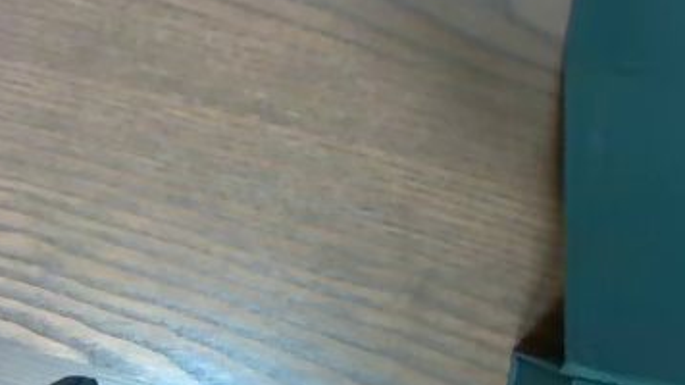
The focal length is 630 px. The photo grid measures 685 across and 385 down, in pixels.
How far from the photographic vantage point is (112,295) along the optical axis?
327mm

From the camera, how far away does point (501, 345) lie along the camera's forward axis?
0.32 m

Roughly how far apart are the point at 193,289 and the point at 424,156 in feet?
0.46

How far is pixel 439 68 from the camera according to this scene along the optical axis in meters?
0.34

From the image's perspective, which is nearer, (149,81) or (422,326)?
(422,326)

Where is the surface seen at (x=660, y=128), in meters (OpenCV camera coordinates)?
(0.166, -0.034, 0.314)

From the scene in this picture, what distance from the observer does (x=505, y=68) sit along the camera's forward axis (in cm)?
34.0

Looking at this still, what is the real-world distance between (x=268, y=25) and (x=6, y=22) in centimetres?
14.1

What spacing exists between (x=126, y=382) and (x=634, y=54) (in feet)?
1.06

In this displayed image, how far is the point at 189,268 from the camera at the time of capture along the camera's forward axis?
1.077 ft

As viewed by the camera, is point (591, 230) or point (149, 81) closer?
point (591, 230)

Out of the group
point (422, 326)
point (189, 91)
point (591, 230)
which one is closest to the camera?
point (591, 230)

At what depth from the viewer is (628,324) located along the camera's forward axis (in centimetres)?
24.5

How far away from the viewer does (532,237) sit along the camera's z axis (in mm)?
325

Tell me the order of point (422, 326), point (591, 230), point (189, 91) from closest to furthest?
point (591, 230)
point (422, 326)
point (189, 91)

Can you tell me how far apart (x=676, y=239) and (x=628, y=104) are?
0.274ft

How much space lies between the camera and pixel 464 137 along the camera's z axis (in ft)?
1.10

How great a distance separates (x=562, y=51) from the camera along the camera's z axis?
34.0 centimetres

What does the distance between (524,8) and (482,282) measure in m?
0.15

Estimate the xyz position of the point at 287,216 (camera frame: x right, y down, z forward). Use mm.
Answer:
(-28, 13, 331)

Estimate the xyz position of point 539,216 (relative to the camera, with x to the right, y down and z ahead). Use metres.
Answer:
(0.105, 0.013, 0.327)

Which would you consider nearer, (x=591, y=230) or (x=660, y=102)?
(x=591, y=230)

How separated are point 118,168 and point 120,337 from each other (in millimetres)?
87
